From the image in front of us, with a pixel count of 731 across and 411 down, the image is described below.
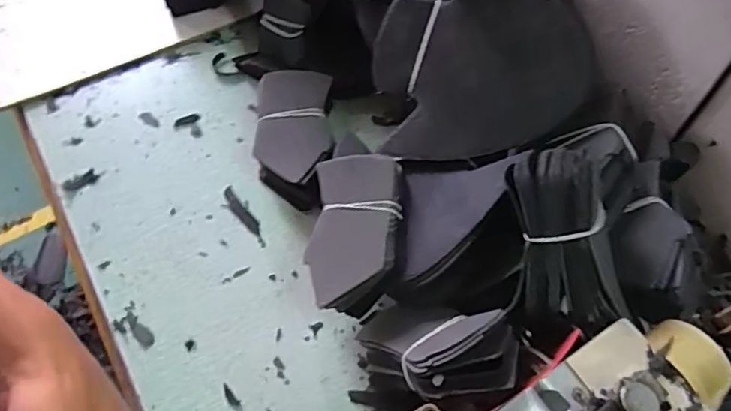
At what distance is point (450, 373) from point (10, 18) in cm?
64.9

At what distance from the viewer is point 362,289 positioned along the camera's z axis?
0.474 m

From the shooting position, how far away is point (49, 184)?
0.586 metres

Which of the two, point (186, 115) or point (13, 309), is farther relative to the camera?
point (186, 115)

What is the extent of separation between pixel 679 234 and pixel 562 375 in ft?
0.546

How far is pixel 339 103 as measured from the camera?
656 millimetres

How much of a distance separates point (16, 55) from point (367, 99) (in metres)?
0.412

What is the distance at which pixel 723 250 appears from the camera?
555 mm

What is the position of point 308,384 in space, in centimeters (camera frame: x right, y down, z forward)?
(-5.0, 15.9, 50.9)

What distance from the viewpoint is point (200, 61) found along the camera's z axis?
0.671 metres

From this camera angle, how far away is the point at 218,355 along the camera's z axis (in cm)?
51.6

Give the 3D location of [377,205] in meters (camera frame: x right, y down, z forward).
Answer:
(0.010, 0.000, 0.509)

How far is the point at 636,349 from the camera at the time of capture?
0.394 m

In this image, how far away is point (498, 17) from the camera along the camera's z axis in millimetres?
507

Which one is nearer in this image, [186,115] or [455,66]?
[455,66]

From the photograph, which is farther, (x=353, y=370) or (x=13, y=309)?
(x=353, y=370)

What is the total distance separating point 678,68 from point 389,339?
35.7 cm

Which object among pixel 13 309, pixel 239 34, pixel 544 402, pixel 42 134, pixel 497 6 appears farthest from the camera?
pixel 239 34

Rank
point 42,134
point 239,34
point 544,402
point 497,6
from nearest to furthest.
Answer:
1. point 544,402
2. point 497,6
3. point 42,134
4. point 239,34

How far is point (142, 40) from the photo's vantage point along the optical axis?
685 mm

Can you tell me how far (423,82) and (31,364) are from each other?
388mm

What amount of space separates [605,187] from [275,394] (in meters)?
0.333

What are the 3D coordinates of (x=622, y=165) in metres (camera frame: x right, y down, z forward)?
(0.214, -0.033, 0.477)
